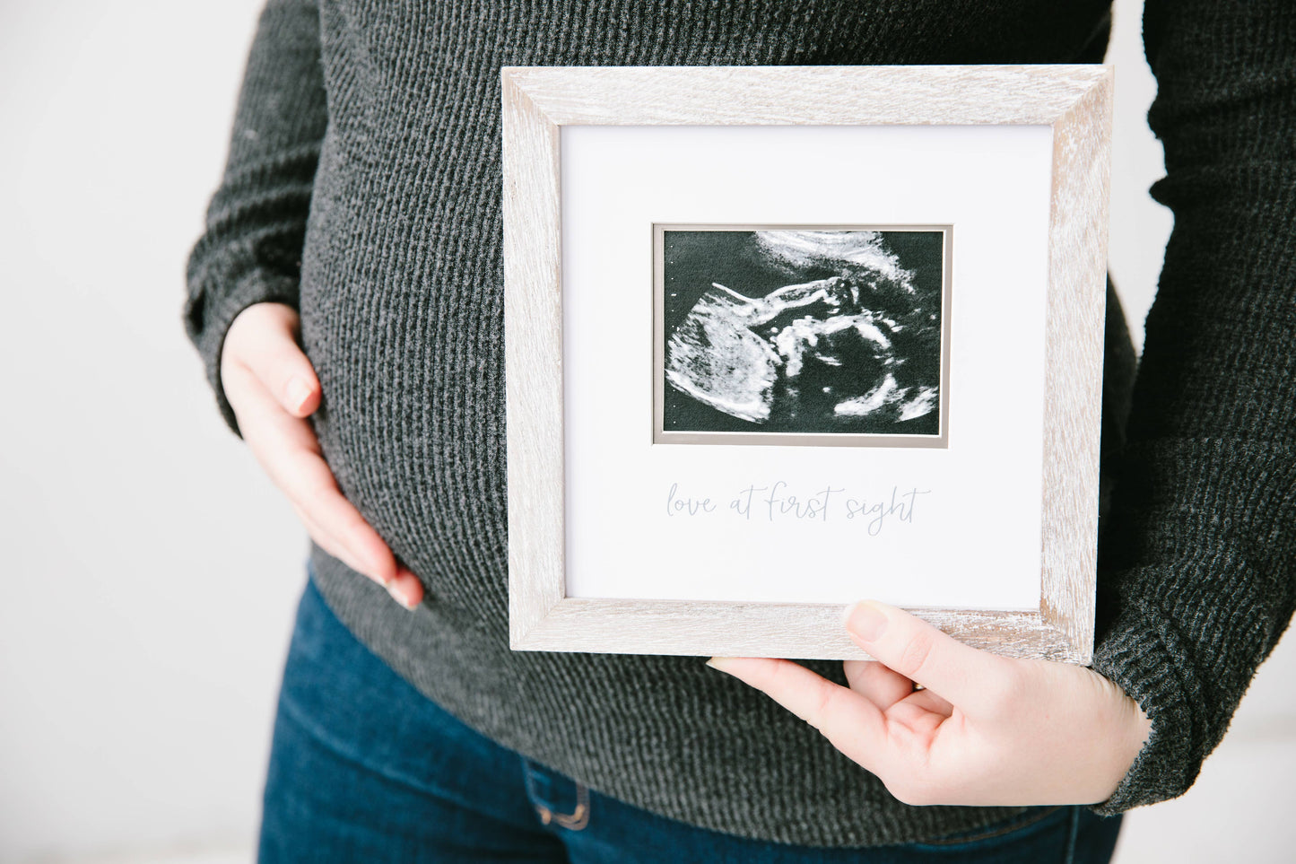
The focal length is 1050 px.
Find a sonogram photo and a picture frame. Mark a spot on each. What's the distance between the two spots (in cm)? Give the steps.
Sonogram photo: at (801, 329), depth ≈ 37.6 cm
Picture frame: at (795, 345), depth ≈ 37.6 cm
Offset across the image ≈ 0.6 cm
Depth offset = 37.6 - 37.6 = 0.0 cm
Straight-line distance = sqrt(offset across the image^2 + depth offset^2) = sqrt(0.6^2 + 0.0^2) = 0.6 cm
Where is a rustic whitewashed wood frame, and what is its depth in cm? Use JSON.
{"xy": [803, 107], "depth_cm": 35.6}
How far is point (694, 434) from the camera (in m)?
0.382
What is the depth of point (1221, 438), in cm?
41.3
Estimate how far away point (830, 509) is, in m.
0.380
